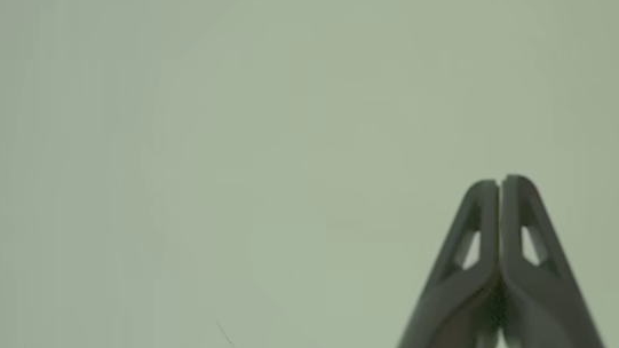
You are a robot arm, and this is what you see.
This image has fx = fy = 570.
What's the distance to point 55,159 from the camera position?
64.8cm
Point 214,218 is it farther from camera than point 250,9?
Yes
how far apart point 373,261 and point 214,218
18.7cm
Based on this photo, what's the distance between point 339,258 and point 394,294?
9.2cm
Give the depth of point 256,142 relative to the camera.
61.4cm
